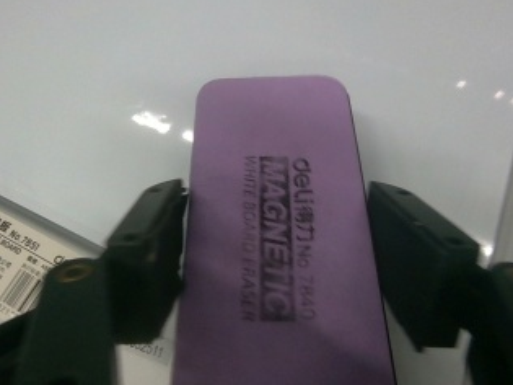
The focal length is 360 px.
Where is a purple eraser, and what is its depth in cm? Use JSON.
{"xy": [280, 323], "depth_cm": 7.8}
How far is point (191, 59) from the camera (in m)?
0.17
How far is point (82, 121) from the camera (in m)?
0.16
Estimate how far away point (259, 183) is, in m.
0.09
